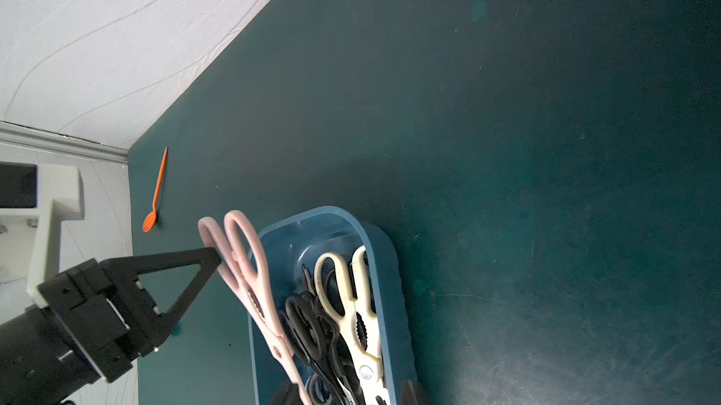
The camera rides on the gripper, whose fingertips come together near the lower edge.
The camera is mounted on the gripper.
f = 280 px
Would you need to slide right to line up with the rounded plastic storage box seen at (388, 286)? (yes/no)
yes
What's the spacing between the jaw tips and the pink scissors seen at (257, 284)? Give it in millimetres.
150 mm
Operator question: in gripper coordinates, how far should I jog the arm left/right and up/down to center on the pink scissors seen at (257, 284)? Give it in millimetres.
67 mm to the left, 41 mm down
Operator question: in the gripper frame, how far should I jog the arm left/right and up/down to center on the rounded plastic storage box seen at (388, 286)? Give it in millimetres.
40 mm to the right, 41 mm down
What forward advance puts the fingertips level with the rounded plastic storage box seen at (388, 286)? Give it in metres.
0.125 m
